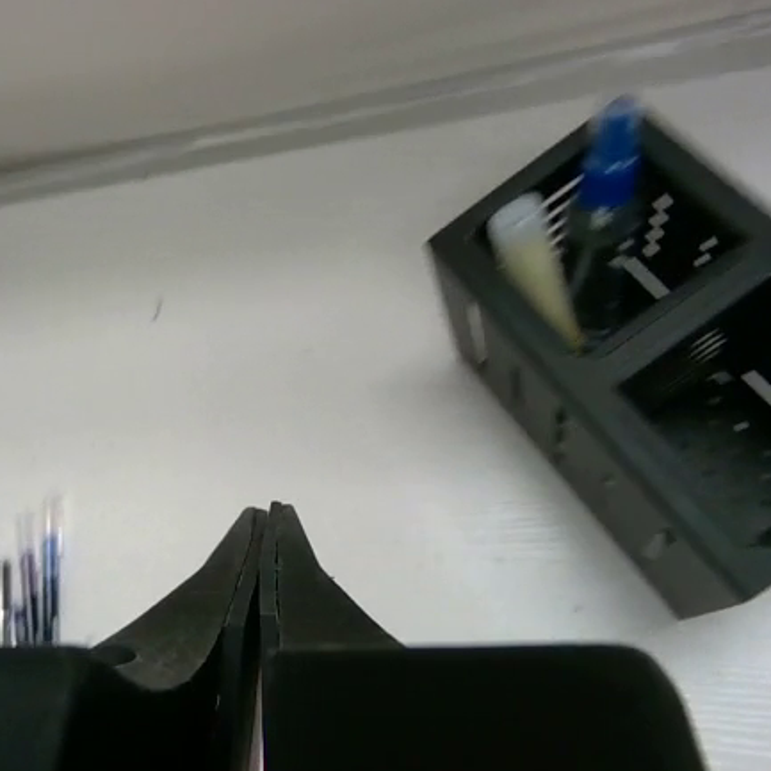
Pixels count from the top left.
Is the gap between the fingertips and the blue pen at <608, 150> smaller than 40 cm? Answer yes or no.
Yes.
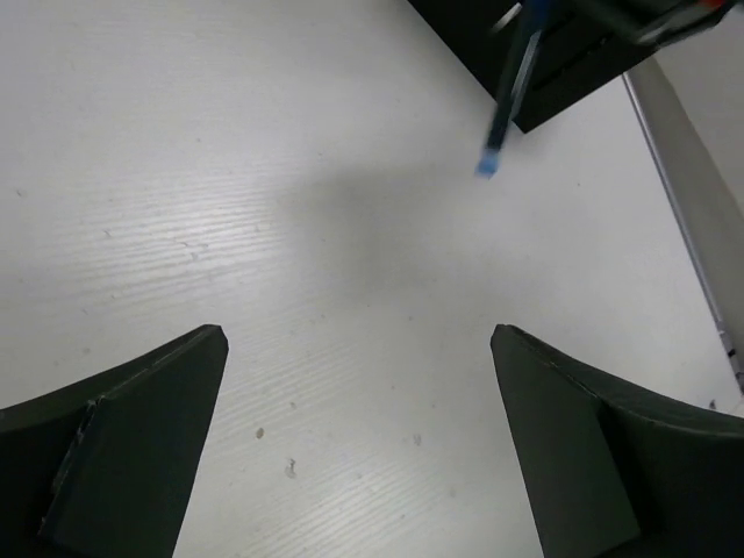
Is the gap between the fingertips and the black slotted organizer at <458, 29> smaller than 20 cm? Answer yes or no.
No.
